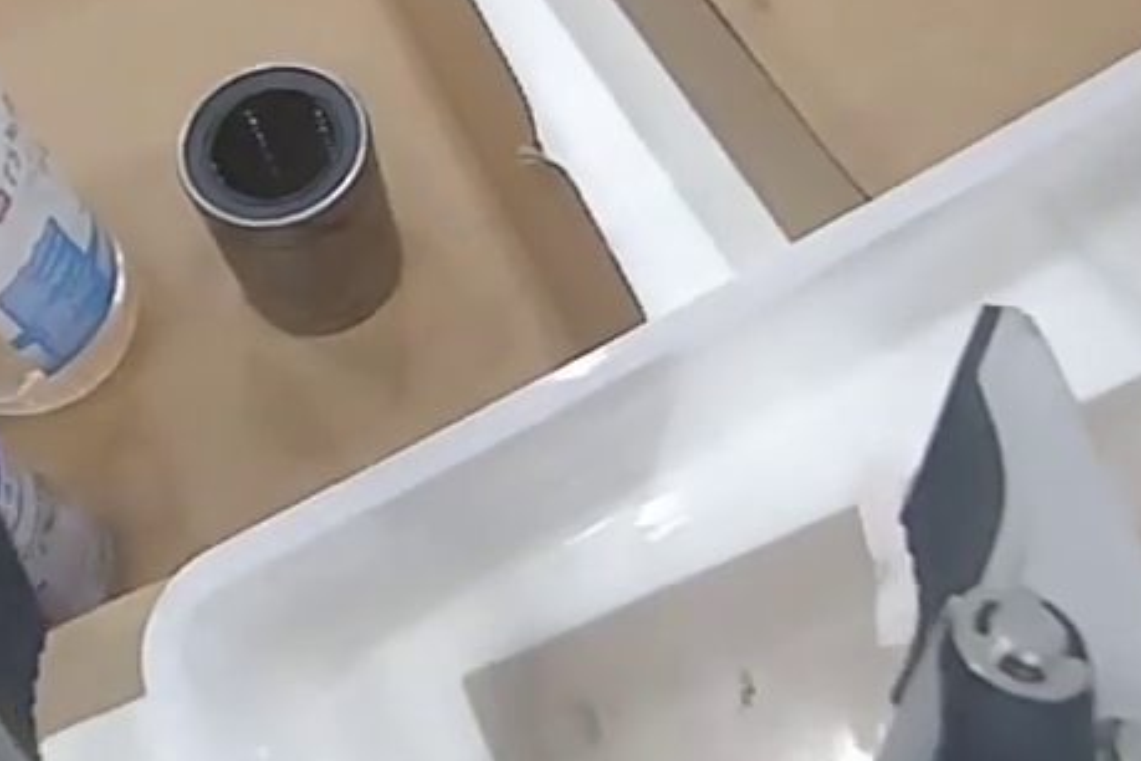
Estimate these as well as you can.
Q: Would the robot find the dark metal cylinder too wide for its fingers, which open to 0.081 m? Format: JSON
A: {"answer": false}
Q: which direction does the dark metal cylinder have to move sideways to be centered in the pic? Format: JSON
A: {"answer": "right"}
